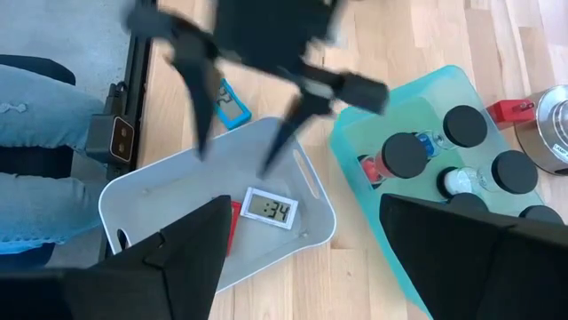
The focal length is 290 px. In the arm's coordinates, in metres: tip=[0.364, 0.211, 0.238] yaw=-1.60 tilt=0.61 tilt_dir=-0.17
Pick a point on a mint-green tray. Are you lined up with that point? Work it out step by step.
Mint-green tray: pixel (356, 133)
Going straight down, the gripper lands at: (272, 223)
Gap right in the image ≈ 0.114 m
Gap up in the image ≈ 0.120 m
Image right, in the arm's axes = (cos(yaw), sin(yaw)) = (cos(-1.60), sin(-1.60)) = (-0.029, -1.000)
Image up, in the arm's axes = (-sin(yaw), cos(yaw)) = (1.000, -0.029)
Move = gap right × image right + gap up × image up = 0.114 × (-0.029, -1.000) + 0.120 × (1.000, -0.029) = (0.117, -0.117) m
Target = tip + move = (0.364, 0.211) + (0.117, -0.117) = (0.481, 0.094) m
Distance to move = √(0.117² + (-0.117)²) = 0.165 m
Lined up (within 0.02 m)? 0.165 ≥ 0.02, so no
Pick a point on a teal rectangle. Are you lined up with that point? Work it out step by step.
Teal rectangle: pixel (229, 101)
Going straight down, the gripper lands at: (272, 223)
Gap right in the image ≈ -0.056 m
Gap up in the image ≈ 0.150 m
Image right, in the arm's axes = (cos(yaw), sin(yaw)) = (cos(-1.60), sin(-1.60)) = (-0.029, -1.000)
Image up, in the arm's axes = (-sin(yaw), cos(yaw)) = (1.000, -0.029)
Move = gap right × image right + gap up × image up = -0.056 × (-0.029, -1.000) + 0.150 × (1.000, -0.029) = (0.152, 0.052) m
Target = tip + move = (0.364, 0.211) + (0.152, 0.052) = (0.516, 0.263) m
Distance to move = √(0.152² + 0.052²) = 0.161 m
Lined up (within 0.02 m)? 0.161 ≥ 0.02, so no
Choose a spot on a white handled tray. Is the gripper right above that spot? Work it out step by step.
White handled tray: pixel (133, 192)
Going straight down, the gripper lands at: (272, 223)
Gap right in the image ≈ -0.152 m
Gap up in the image ≈ 0.031 m
Image right, in the arm's axes = (cos(yaw), sin(yaw)) = (cos(-1.60), sin(-1.60)) = (-0.029, -1.000)
Image up, in the arm's axes = (-sin(yaw), cos(yaw)) = (1.000, -0.029)
Move = gap right × image right + gap up × image up = -0.152 × (-0.029, -1.000) + 0.031 × (1.000, -0.029) = (0.035, 0.151) m
Target = tip + move = (0.364, 0.211) + (0.035, 0.151) = (0.399, 0.362) m
Distance to move = √(0.035² + 0.151²) = 0.155 m
Lined up (within 0.02 m)? 0.155 ≥ 0.02, so no
